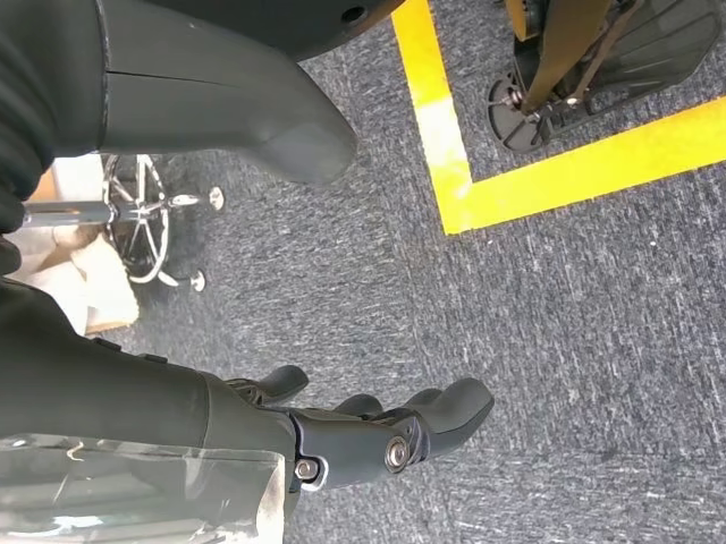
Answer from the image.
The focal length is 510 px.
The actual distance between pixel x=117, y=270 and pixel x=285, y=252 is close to 45.5 centimeters.
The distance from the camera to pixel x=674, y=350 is 50.6 centimeters.
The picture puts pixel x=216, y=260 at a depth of 98.8 centimeters.
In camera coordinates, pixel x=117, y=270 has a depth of 108.2 centimeters.
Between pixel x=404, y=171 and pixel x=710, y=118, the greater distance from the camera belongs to pixel x=404, y=171.
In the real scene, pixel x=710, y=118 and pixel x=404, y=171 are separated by 34.8 centimeters, point to point.
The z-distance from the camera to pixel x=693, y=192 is 47.8 centimeters.
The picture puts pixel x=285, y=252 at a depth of 85.9 centimeters.
